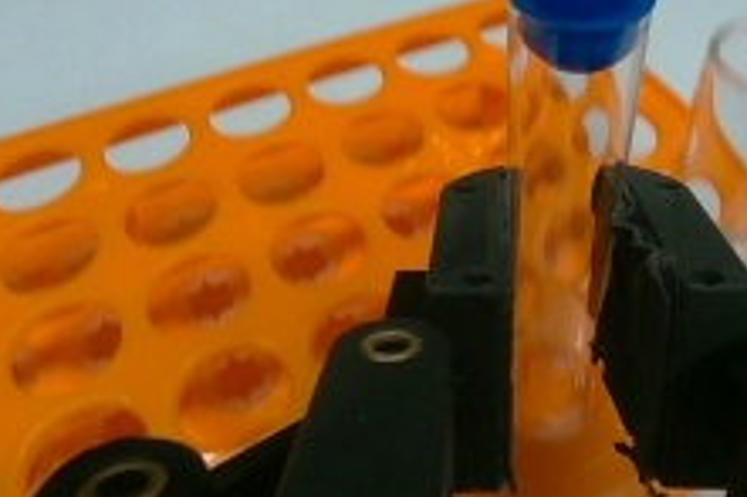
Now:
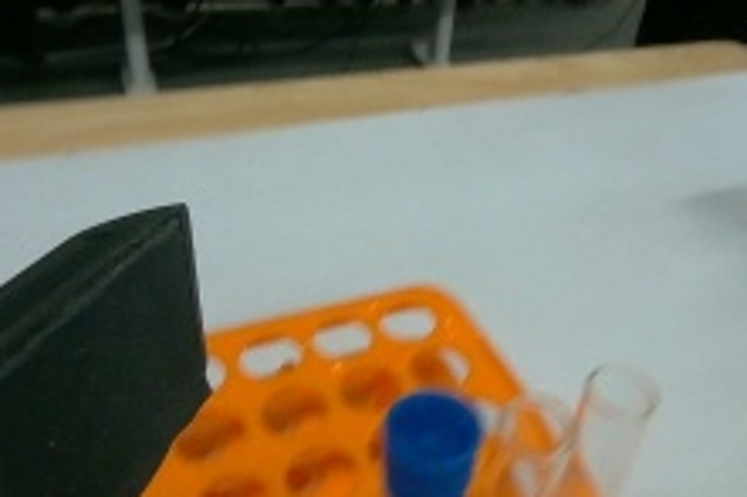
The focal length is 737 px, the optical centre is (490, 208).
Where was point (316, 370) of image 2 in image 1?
[404, 90]
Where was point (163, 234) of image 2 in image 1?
on the gripper
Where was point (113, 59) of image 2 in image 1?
out of view
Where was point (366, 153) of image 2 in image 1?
out of view
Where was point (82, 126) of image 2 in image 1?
out of view
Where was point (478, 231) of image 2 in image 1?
out of view
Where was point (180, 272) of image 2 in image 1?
on the gripper
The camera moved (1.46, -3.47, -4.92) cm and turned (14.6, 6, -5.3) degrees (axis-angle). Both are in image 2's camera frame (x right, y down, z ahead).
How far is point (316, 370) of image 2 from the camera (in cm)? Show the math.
Same point in image 1: (404, 90)
Lens distortion: small
Without the rotation = (404, 90) rotated by (-14.6, -6, 5.3) degrees = (328, 267)
Shift in y = 267 − 370 = -103 px
Pixels from centre = 267 − 208 = 59 px
Depth = (focal length × move down − pixels from centre × move ahead) ÷ shift = (737 × (-3.47) − 59 × (-4.92)) ÷ (-103) = (-2557.39 − (-290.28)) ÷ (-103) = -2267.11 ÷ (-103) = 22.0 cm
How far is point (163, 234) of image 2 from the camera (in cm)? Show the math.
Same point in image 1: it moves with the camera, so can't triangulate
Estimated depth ≈ 8.0 cm
